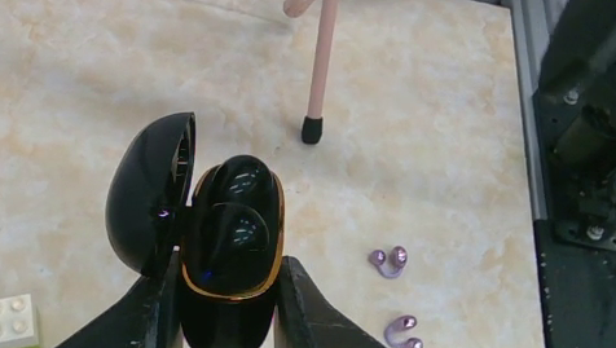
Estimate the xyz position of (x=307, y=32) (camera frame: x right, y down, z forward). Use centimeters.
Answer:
(-0.4, -16.1, 65.4)

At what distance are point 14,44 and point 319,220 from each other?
1.196 ft

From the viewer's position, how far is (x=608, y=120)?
1.741 feet

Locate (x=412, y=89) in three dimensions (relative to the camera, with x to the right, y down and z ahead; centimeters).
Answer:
(10.9, -9.0, 63.3)

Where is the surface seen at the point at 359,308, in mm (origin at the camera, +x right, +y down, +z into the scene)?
(40, 110, 462)

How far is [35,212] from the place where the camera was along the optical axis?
17.53 inches

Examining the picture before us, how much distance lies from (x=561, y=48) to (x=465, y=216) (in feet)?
1.474

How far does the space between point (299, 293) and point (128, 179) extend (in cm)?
4.7

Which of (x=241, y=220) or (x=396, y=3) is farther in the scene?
(x=396, y=3)

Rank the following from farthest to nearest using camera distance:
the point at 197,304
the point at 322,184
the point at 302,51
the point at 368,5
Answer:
the point at 368,5 > the point at 302,51 > the point at 322,184 > the point at 197,304

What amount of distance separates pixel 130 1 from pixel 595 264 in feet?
1.788

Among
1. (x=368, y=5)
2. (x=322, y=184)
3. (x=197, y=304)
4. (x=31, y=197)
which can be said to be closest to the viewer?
(x=197, y=304)

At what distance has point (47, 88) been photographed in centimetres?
52.7

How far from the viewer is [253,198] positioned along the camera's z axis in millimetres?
129

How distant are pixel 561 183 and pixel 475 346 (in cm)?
20.4

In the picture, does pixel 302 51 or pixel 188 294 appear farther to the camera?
pixel 302 51

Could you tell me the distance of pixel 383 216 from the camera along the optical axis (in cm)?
52.3

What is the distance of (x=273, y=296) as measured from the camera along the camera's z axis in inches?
4.78

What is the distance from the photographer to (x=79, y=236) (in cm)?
44.2

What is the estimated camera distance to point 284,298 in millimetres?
111

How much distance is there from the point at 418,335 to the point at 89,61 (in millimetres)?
412

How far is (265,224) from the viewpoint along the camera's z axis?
12.6cm

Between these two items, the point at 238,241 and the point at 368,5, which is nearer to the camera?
the point at 238,241
